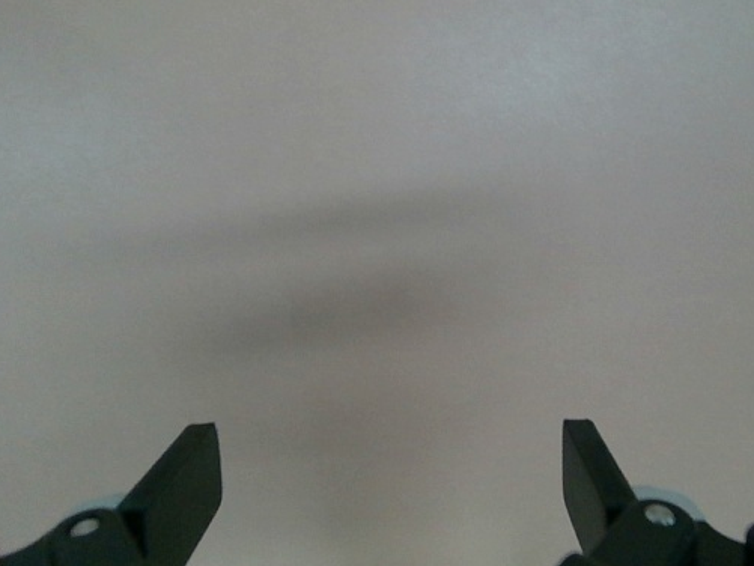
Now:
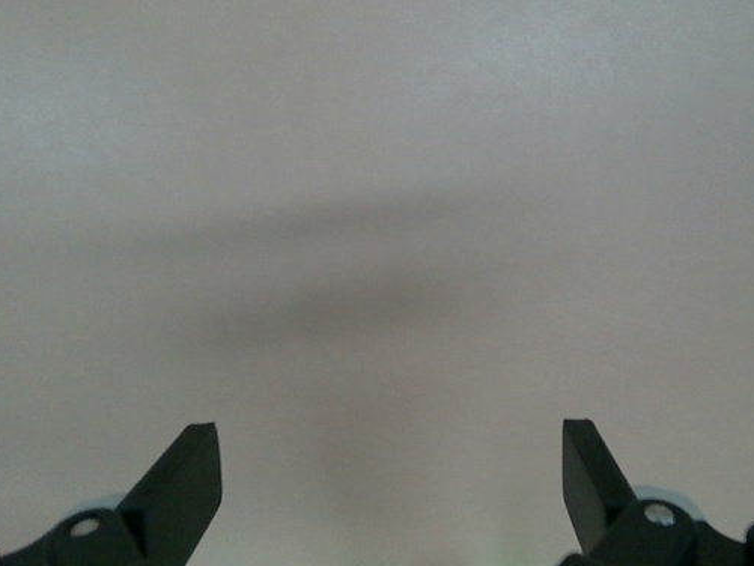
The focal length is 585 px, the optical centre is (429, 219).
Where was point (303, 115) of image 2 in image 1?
[304, 131]
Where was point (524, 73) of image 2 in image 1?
[525, 85]
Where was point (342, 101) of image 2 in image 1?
[343, 117]
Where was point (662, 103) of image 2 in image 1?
[665, 113]
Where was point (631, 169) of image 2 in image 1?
[634, 180]
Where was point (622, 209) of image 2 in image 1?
[625, 220]
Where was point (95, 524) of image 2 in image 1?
on the gripper
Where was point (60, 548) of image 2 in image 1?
on the gripper
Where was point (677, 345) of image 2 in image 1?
[682, 353]
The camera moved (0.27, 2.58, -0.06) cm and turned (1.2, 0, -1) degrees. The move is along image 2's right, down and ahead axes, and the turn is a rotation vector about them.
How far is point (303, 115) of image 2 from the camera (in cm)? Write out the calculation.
Same point in image 1: (304, 131)
Lens distortion: small
Without the rotation = (304, 131) rotated by (-1.2, 0, 1) degrees = (306, 141)
Shift in y = 141 - 115 = 26 px
Pixels from centre = 141 - 219 = -78 px
Depth = (focal length × move down - pixels from centre × move ahead) / shift = (585 × 2.58 - (-78) × (-0.06)) / 26 = (1509.3 - 4.68) / 26 = 1504.62 / 26 = 57.9 cm
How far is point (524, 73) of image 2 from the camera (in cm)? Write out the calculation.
Same point in image 1: (525, 85)
Lens distortion: small
Without the rotation = (525, 85) rotated by (-1.2, 0, 1) degrees = (527, 100)
Shift in y = 100 - 73 = 27 px
Pixels from centre = 100 - 219 = -119 px
Depth = (focal length × move down - pixels from centre × move ahead) / shift = (585 × 2.58 - (-119) × (-0.06)) / 27 = (1509.3 - 7.14) / 27 = 1502.16 / 27 = 55.6 cm
